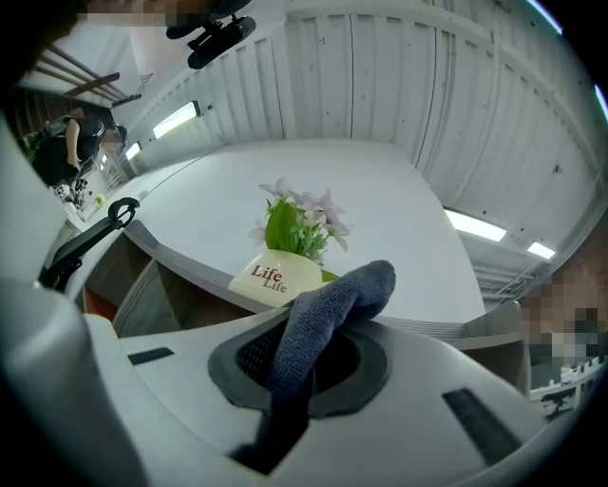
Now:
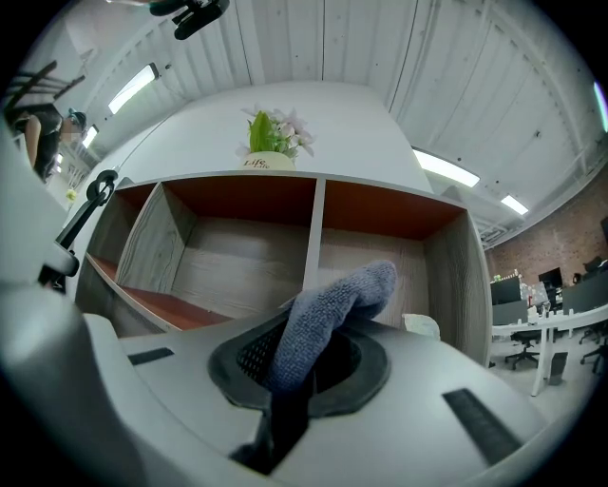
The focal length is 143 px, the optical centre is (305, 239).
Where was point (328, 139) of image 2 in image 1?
[361, 212]
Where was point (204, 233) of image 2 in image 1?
[204, 317]
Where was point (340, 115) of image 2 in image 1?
[373, 180]
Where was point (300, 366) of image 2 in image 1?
on the gripper
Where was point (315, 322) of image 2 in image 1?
on the gripper
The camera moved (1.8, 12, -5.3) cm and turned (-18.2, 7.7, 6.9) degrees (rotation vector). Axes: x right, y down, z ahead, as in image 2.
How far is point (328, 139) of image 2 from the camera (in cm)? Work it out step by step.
Same point in image 1: (361, 212)
Lens distortion: too large to triangulate
Depth ≈ 43.6 cm
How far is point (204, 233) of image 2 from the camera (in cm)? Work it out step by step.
Same point in image 1: (204, 317)
Lens distortion: too large to triangulate
Depth ≈ 30.1 cm
